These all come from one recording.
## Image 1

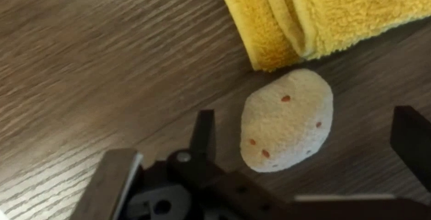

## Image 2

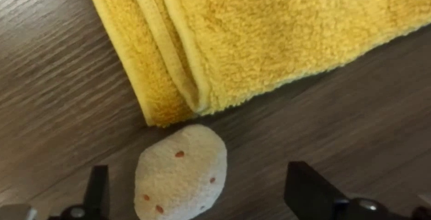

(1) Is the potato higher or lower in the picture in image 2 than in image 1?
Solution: lower
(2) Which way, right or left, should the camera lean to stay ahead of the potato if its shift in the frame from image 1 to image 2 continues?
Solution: left
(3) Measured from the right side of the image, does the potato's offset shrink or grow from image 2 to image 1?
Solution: shrink
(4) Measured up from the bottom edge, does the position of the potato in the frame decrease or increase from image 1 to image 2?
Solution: decrease
